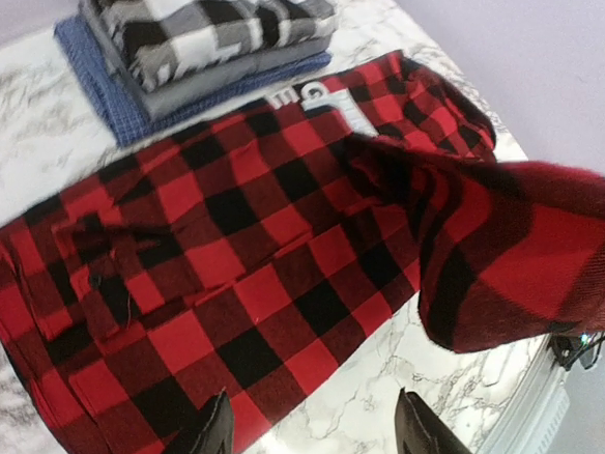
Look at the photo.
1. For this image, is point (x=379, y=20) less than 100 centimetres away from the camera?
yep
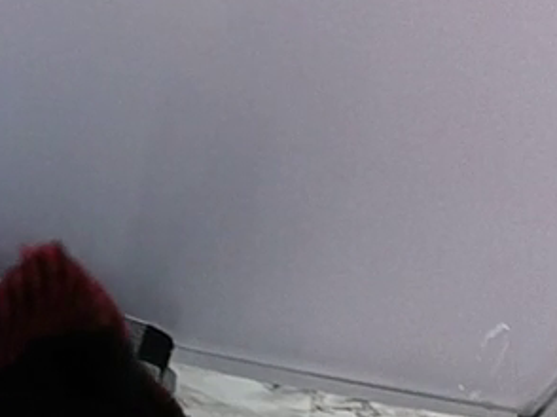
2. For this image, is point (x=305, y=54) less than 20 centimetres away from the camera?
nope
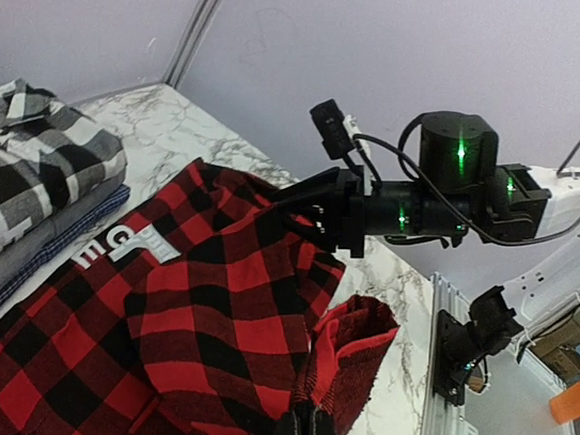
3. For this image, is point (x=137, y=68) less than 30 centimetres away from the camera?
nope
